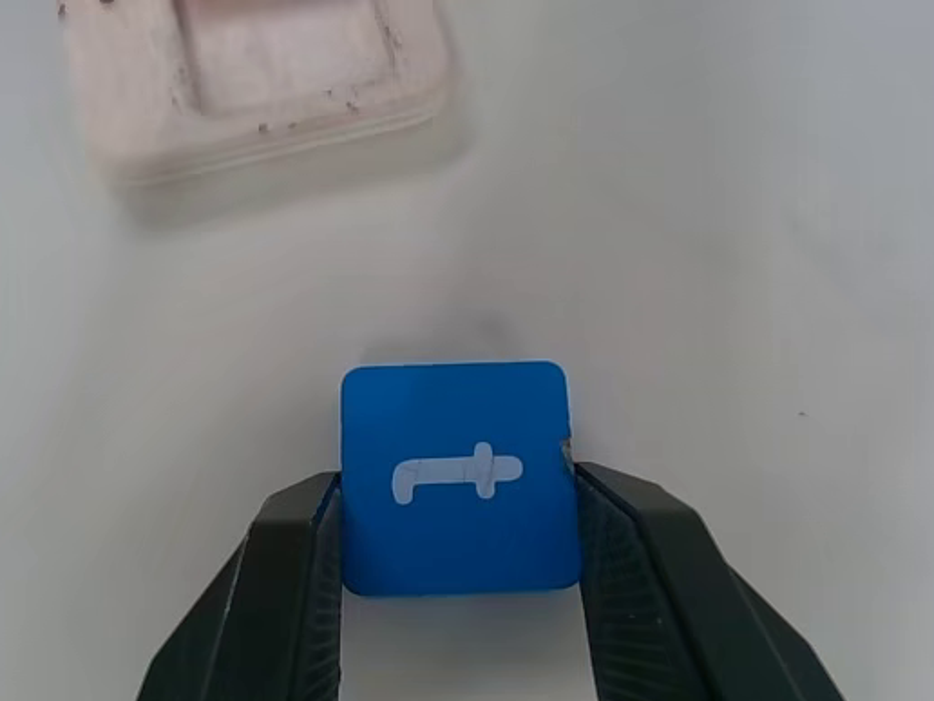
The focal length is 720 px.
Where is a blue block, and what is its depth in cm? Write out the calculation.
Position in the image: (455, 451)
Edges: (455, 364), (463, 592)
Size in pixels = sqrt((463 - 455)^2 + (592 - 364)^2) = 228 px
Real size ≈ 3.0 cm
Distance = focal length * real size / size in pixels = 720 * 3.0 / 228 = 9.5 cm
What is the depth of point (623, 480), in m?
0.09
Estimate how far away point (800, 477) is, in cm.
11.9
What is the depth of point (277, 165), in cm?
12.2
